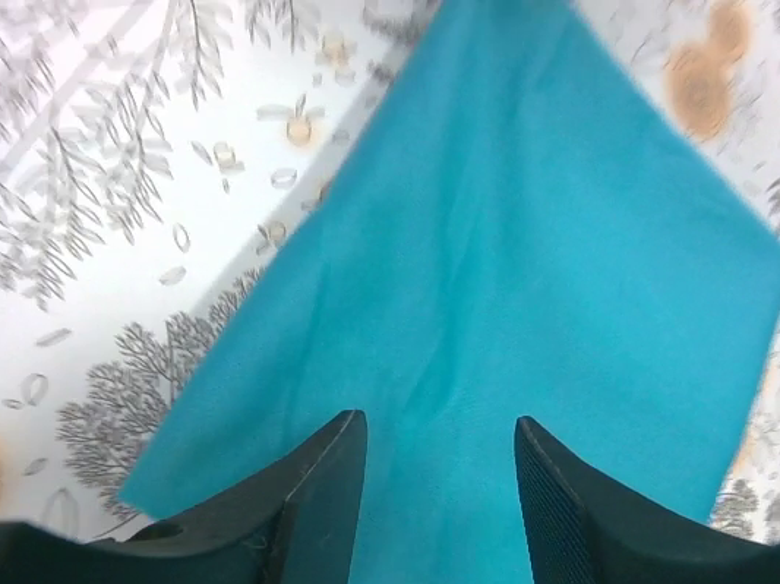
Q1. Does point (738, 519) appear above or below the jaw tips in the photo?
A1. Below.

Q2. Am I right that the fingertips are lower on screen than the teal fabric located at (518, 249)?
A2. Yes.

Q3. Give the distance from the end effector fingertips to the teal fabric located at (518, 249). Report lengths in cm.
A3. 8.8 centimeters.

